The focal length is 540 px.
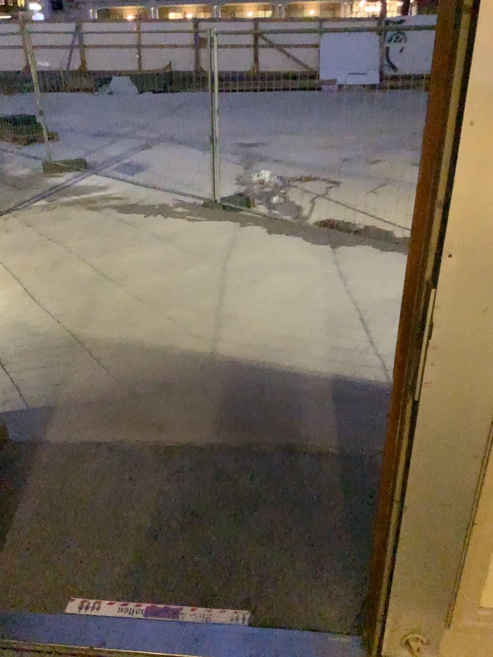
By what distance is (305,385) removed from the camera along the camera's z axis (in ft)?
8.93

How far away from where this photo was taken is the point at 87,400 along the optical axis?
2609mm

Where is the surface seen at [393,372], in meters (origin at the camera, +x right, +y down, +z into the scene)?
(0.30, 0.10, 1.11)

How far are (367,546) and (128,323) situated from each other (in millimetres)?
2194

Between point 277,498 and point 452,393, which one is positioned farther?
point 277,498

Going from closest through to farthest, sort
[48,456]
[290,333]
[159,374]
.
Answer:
1. [48,456]
2. [159,374]
3. [290,333]

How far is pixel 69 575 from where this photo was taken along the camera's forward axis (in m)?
1.69

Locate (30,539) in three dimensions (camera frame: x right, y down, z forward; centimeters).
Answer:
(-72, 73, 182)

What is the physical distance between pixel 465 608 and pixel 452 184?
37.6 inches

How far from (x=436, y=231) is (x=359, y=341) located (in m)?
2.34

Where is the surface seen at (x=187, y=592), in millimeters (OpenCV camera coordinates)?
(-173, 812, 1626)

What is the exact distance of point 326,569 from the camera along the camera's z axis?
169 centimetres

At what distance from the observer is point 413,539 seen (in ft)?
3.77

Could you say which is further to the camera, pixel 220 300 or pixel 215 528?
pixel 220 300

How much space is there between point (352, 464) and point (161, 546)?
80 centimetres

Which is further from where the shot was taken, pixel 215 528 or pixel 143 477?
pixel 143 477

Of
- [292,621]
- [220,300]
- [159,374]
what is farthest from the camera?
[220,300]

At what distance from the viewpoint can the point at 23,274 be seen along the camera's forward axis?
14.6ft

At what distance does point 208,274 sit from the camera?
4344 millimetres

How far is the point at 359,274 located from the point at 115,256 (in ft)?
7.04

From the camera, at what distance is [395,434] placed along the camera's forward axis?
1.10m

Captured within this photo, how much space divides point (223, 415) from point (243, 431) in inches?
6.1

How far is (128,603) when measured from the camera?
1.60m
